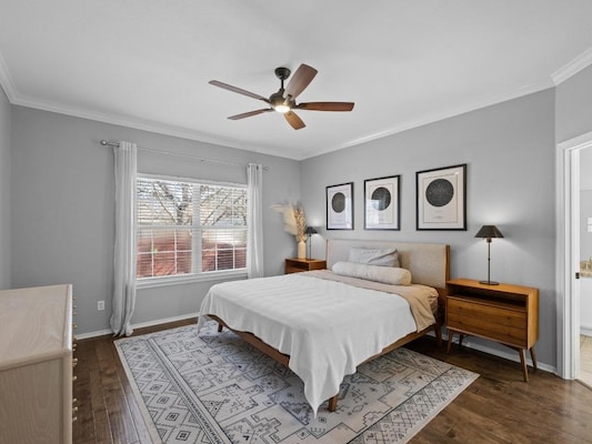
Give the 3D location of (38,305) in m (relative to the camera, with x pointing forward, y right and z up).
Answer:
(2.04, -1.71, -0.56)

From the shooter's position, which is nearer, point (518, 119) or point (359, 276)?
point (518, 119)

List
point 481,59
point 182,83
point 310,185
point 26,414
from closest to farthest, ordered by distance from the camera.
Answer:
point 26,414
point 481,59
point 182,83
point 310,185

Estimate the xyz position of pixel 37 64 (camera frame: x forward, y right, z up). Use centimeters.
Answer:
(264, -221, 135)

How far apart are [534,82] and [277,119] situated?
2.74m

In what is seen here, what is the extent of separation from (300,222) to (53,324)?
4116 millimetres

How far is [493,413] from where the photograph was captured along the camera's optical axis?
2.08 m

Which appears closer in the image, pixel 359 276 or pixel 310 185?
pixel 359 276

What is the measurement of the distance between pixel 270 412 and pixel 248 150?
3.96 meters

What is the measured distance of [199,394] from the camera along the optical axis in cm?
242

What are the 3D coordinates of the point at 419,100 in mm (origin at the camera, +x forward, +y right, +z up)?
(3214, 1363, 1337)

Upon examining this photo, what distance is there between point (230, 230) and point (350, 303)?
2824mm

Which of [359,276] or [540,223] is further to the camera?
[359,276]

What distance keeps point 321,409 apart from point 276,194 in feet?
12.5

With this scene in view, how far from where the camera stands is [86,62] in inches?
102

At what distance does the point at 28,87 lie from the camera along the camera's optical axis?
307 cm

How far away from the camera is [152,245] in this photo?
4.22 metres

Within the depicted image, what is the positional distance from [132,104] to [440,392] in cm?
423

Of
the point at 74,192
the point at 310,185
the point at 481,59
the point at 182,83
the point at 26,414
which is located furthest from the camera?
the point at 310,185

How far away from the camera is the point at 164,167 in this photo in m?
4.26

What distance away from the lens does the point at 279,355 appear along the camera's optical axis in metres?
2.43

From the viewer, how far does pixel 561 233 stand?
2.59 metres

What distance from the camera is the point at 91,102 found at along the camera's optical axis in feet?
11.2
